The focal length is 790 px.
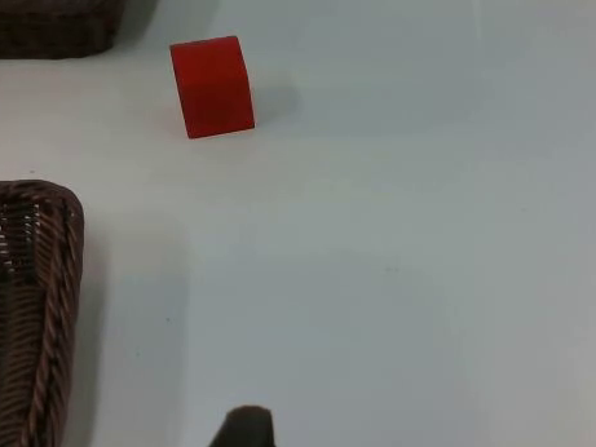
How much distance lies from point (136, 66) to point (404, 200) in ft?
0.825

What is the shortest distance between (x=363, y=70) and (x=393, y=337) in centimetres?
24.7

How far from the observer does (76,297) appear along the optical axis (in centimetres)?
41.4

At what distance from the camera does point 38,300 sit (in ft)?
1.528

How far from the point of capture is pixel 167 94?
0.604 m

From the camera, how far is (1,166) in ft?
1.842

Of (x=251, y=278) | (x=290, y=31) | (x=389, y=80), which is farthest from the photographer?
(x=290, y=31)

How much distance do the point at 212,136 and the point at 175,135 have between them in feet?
0.091

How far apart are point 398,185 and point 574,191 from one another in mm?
114

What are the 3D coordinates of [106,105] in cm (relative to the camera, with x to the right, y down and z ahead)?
(-14.4, -8.9, 60.0)

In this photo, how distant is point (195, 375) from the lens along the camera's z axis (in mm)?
439

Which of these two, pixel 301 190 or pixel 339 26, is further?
pixel 339 26

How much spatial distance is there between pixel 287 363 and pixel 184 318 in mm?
70

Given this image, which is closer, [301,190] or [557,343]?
[557,343]

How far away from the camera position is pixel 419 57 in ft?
2.033

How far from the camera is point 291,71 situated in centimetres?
61.6

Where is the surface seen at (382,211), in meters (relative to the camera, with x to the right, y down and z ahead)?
(0.055, -0.008, 0.514)

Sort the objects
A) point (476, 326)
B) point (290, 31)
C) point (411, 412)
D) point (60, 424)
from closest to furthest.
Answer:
1. point (60, 424)
2. point (411, 412)
3. point (476, 326)
4. point (290, 31)

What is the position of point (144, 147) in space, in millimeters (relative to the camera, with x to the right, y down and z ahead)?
(-110, -54, 566)

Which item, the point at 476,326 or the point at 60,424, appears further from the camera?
the point at 476,326

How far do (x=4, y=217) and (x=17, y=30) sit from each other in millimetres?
209

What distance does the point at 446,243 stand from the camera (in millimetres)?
493

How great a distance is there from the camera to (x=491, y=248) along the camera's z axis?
48.8cm
